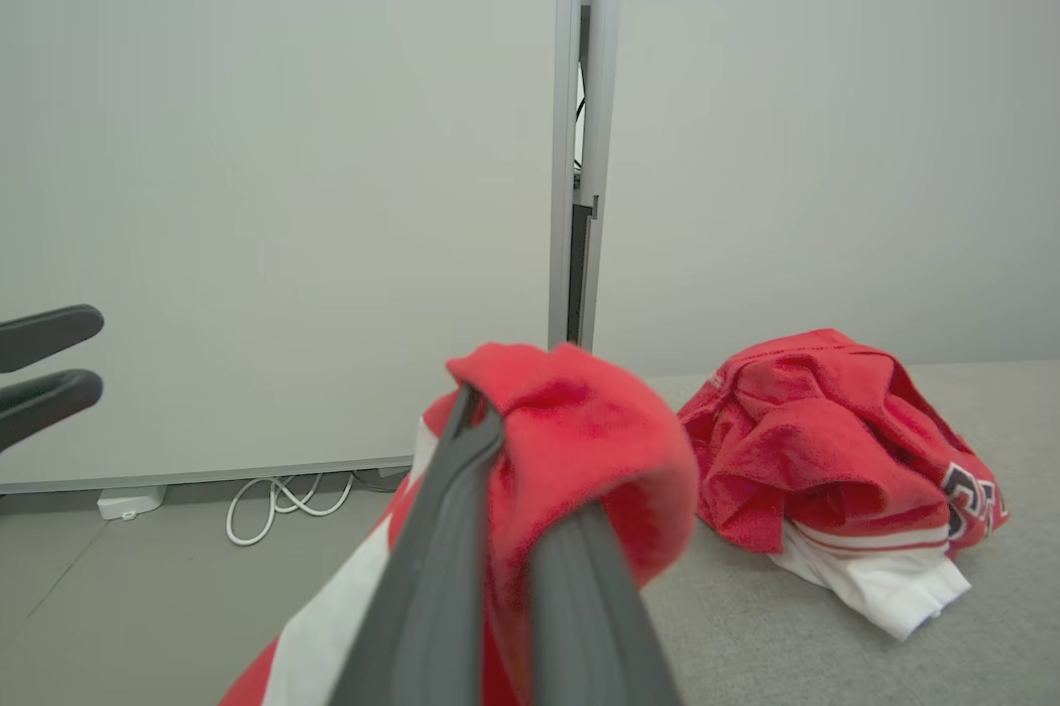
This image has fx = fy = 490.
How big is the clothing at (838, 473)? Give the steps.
Physical size: about 13.0 cm
Opposite edges: (785, 566), (901, 365)
Size in pixels = sqrt((901 - 785)^2 + (566 - 365)^2) = 232 px
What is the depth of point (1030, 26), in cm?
64.4
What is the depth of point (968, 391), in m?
0.446
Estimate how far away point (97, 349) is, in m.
0.693
